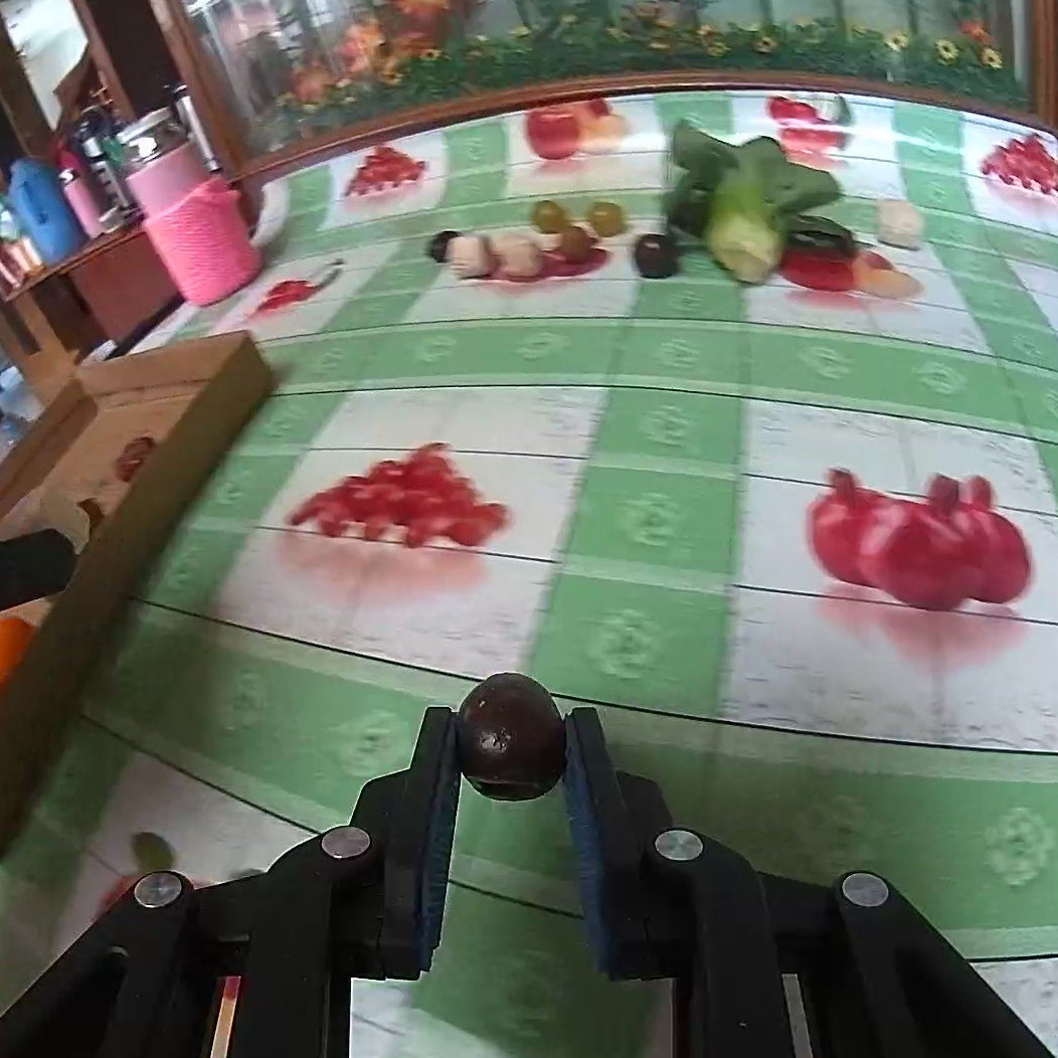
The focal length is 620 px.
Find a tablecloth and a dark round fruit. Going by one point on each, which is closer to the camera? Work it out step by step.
Tablecloth: pixel (861, 700), depth ≈ 15.0 cm
Dark round fruit: pixel (511, 737), depth ≈ 10.7 cm
Depths: 10.7 < 15.0
Answer: dark round fruit
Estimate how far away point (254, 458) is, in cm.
28.6
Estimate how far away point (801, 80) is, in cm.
75.4
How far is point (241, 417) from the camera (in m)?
0.306
